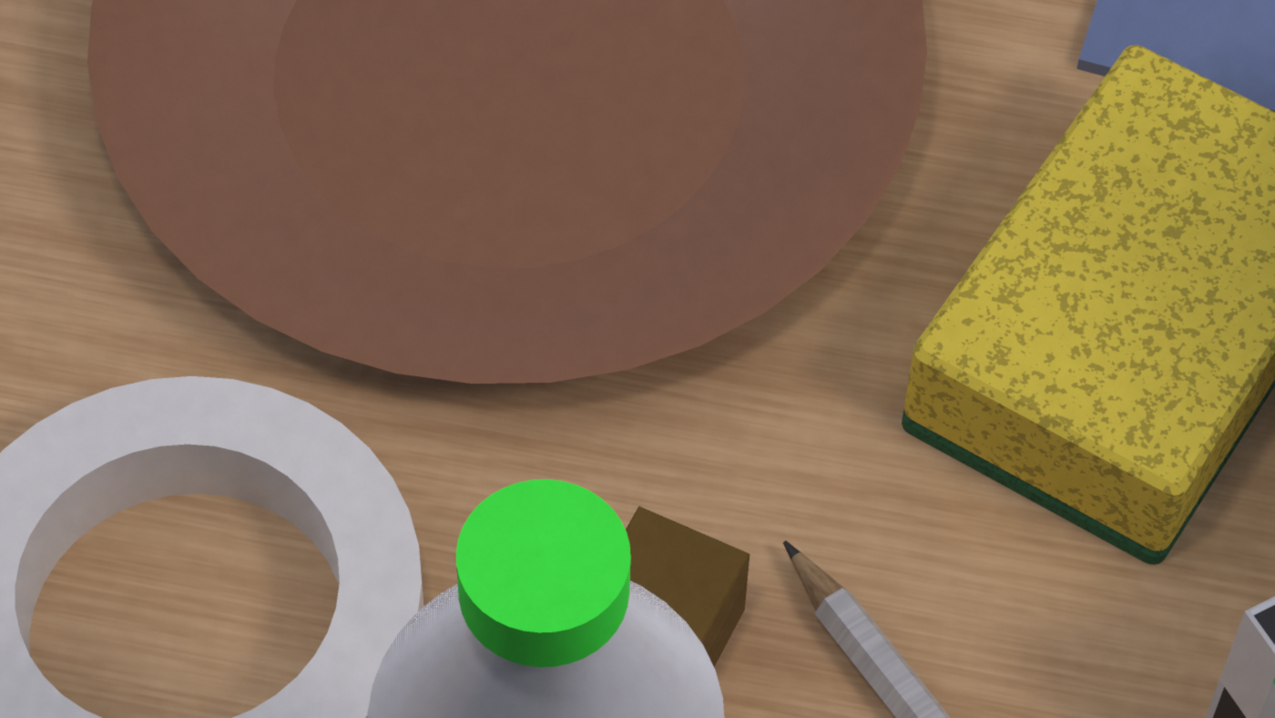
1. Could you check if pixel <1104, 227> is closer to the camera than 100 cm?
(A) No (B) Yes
(B)
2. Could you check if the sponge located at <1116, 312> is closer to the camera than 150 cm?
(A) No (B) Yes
(B)
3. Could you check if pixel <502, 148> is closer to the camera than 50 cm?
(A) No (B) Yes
(A)
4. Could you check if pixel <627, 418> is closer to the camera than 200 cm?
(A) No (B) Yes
(B)
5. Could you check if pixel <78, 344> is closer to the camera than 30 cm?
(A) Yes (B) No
(B)
